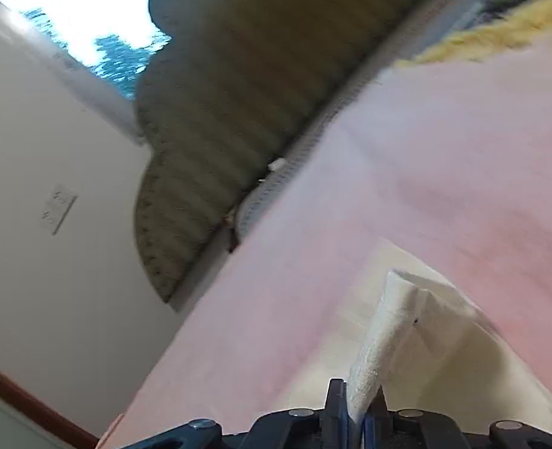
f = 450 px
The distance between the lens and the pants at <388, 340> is 10.8 centimeters.
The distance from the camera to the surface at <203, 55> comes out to 138.7 centimeters.
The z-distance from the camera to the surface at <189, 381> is 52.5 centimeters.
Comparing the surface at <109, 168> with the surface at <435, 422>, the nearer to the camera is the surface at <435, 422>.
